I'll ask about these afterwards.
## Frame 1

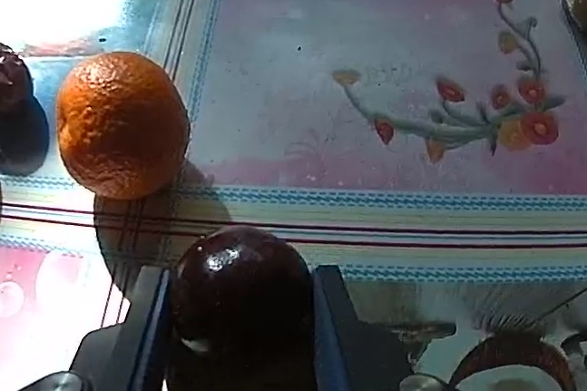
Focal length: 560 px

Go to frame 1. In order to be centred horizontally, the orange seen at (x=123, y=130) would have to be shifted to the right.
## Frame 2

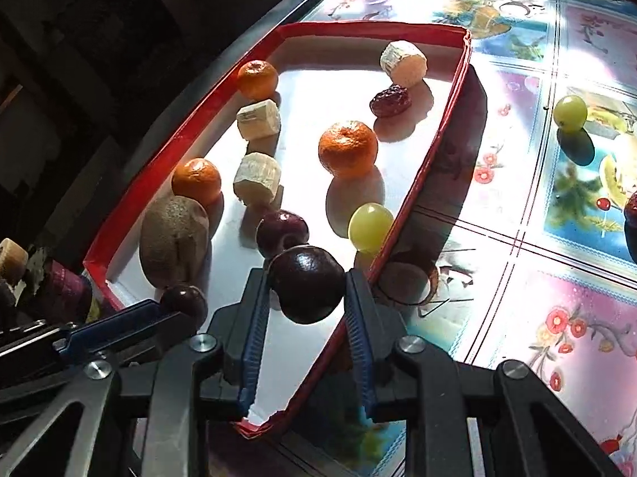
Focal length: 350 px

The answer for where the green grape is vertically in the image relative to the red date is down.
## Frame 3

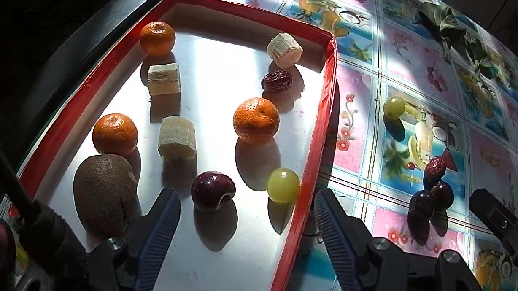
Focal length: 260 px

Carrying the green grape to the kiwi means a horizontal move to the left in the frame.
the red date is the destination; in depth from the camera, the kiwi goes farther
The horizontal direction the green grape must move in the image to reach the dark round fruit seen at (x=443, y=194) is right.
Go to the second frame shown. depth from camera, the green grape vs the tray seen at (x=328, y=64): closer
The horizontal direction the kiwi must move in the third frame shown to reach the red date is right.
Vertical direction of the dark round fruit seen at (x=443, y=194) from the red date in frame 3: down
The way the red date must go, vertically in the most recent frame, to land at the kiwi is down.
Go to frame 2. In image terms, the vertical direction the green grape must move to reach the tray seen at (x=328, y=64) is up.
